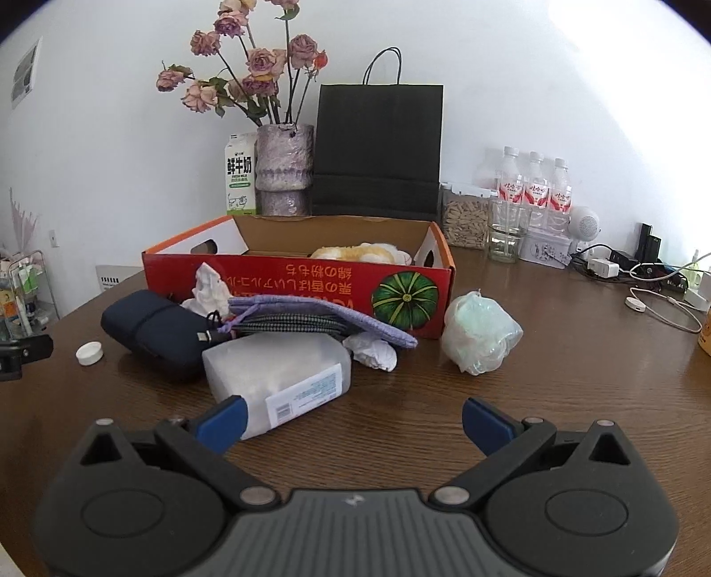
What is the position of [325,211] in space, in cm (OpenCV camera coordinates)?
(-6.5, -22.7, 66.3)

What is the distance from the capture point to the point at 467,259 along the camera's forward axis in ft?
1.849

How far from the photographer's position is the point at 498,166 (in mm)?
618

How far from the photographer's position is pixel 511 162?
23.59 inches

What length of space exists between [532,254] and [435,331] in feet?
1.366

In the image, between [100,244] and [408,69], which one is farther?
[100,244]

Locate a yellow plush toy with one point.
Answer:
(360, 253)

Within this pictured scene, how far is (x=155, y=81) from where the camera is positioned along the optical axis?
2.213 ft

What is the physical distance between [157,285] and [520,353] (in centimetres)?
39.1

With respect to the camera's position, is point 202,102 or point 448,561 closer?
point 448,561

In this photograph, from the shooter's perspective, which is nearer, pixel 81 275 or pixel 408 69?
pixel 408 69

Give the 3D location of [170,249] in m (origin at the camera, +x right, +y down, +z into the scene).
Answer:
(-0.229, -0.088, 0.355)

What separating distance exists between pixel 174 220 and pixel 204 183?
168 millimetres

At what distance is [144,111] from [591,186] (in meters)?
1.286

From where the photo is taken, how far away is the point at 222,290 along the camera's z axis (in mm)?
305

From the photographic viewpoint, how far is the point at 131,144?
0.783 m

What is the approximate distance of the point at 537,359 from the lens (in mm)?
284

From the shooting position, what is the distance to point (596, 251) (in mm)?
635
